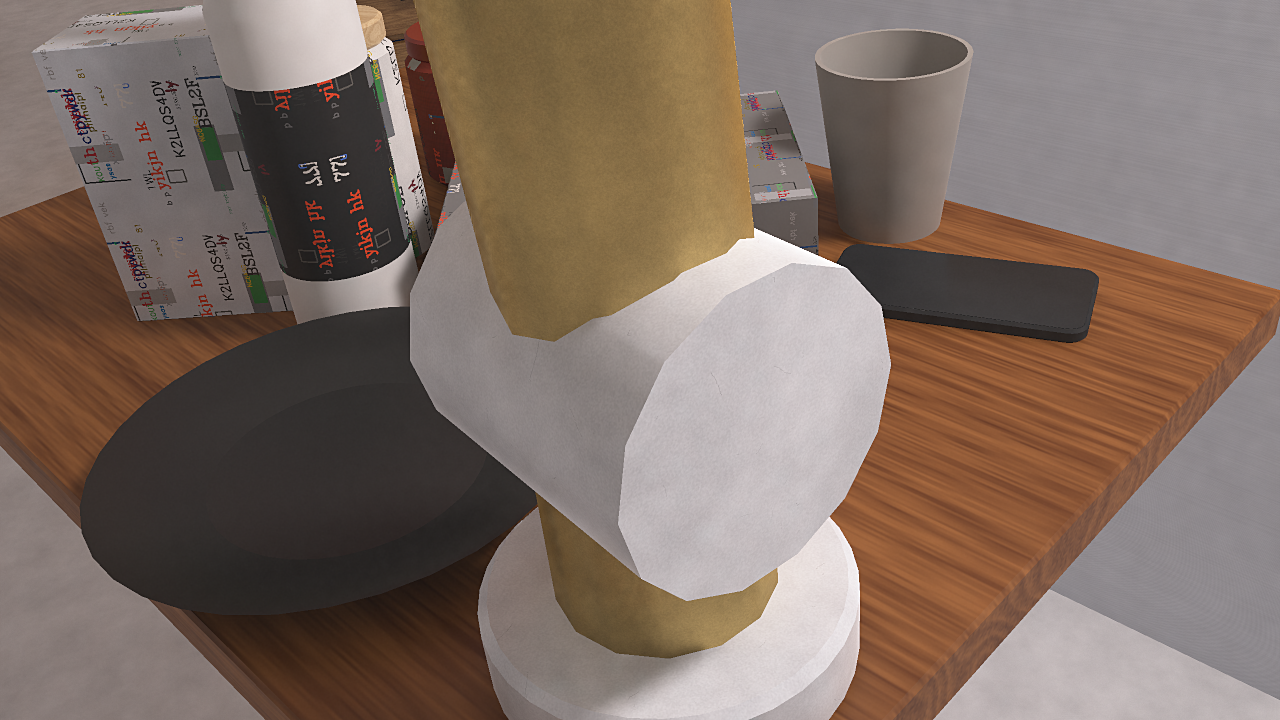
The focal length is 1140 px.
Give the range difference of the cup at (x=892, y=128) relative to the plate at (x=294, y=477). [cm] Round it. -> Roughly 9 cm.
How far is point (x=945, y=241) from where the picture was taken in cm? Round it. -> Roughly 69 cm.
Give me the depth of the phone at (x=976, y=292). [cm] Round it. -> Roughly 62 cm.
